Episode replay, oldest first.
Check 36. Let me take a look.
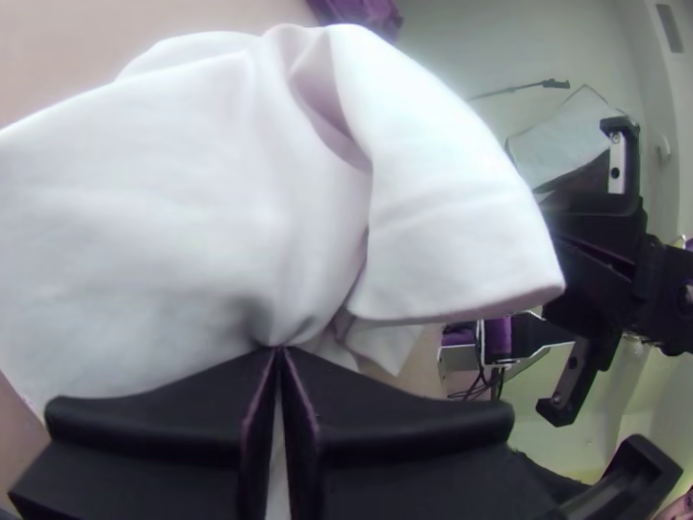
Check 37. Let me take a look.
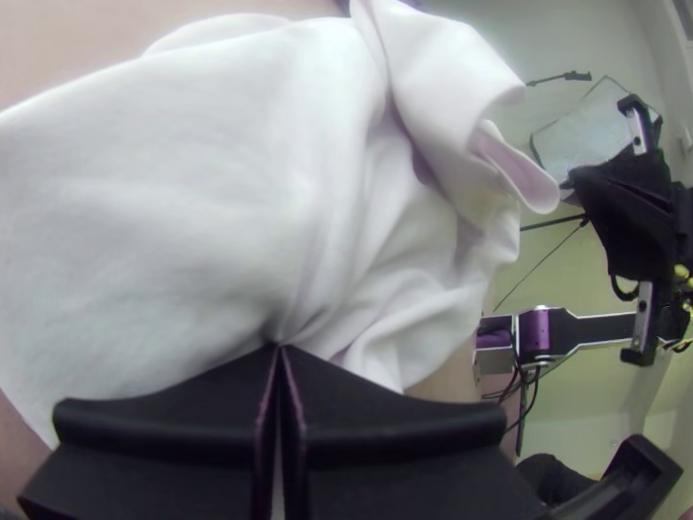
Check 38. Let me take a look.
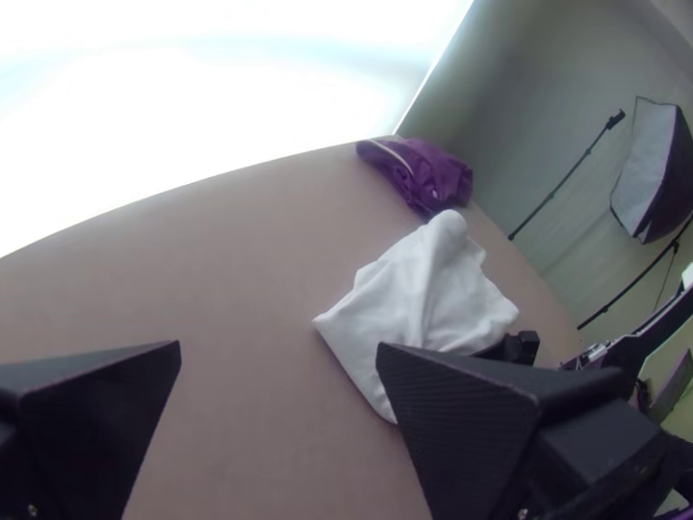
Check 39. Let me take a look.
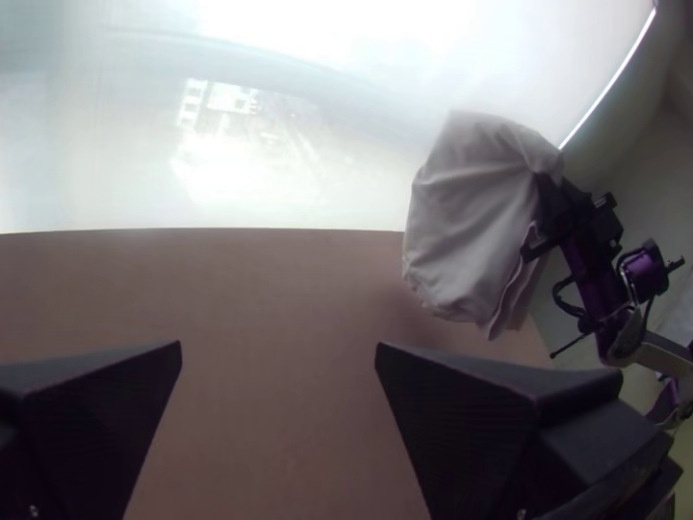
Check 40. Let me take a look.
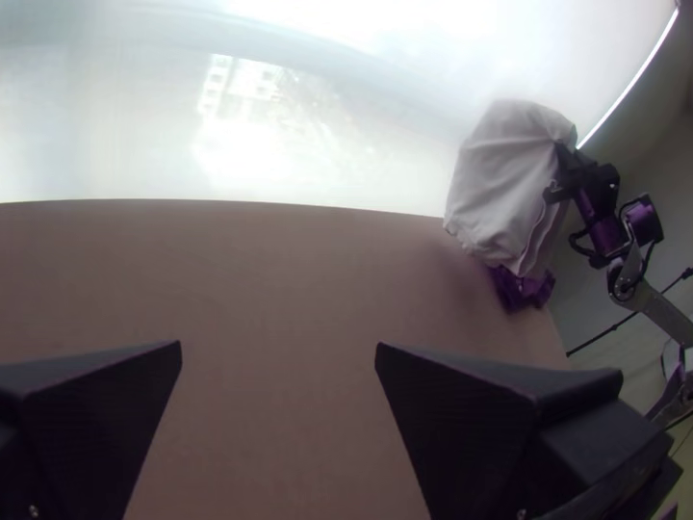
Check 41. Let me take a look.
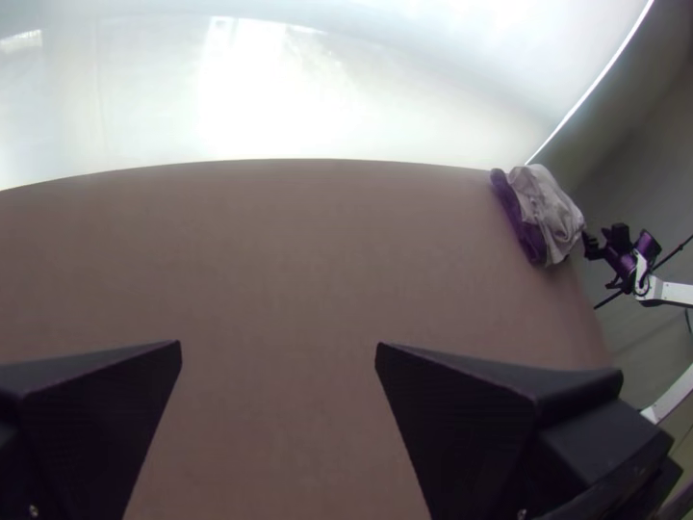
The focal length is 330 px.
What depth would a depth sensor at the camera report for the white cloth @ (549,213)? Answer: The white cloth @ (549,213) has a depth from the camera of 0.602 m.
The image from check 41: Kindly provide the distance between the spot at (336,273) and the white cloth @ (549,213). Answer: The real-world distance between the spot at (336,273) and the white cloth @ (549,213) is approximately 0.511 m.
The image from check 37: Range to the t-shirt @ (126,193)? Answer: The t-shirt @ (126,193) appears at a camera distance of 0.058 m.
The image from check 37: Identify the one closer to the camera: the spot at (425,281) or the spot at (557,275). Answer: Comparing how far the spot at (425,281) and the spot at (557,275) are from the camera, the nearer is the spot at (425,281).
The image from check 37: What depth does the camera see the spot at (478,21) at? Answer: From the look of it, the spot at (478,21) is 1.199 m from the camera.
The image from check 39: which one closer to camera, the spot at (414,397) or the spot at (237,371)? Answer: Looking at the spot at (414,397) and the spot at (237,371), what sits nearer the lens is the spot at (414,397).
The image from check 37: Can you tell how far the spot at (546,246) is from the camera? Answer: The range from the camera to the spot at (546,246) is 1.512 m.
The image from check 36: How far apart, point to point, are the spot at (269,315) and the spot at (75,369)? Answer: The estimated distance from the spot at (75,369) to the spot at (269,315) is 0.054 m.
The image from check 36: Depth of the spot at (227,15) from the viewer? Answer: The spot at (227,15) lies at roughly 0.152 m from the camera.
